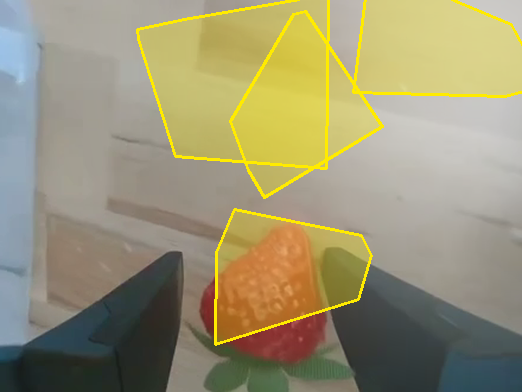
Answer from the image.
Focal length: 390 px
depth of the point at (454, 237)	0.103 m.
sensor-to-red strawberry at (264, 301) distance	0.094 m.
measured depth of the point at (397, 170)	0.099 m.
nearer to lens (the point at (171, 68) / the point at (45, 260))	The point at (171, 68).
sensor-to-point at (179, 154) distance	0.102 m.
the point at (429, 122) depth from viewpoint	0.095 m.
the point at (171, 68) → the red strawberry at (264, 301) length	0.062 m.
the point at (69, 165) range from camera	0.106 m.
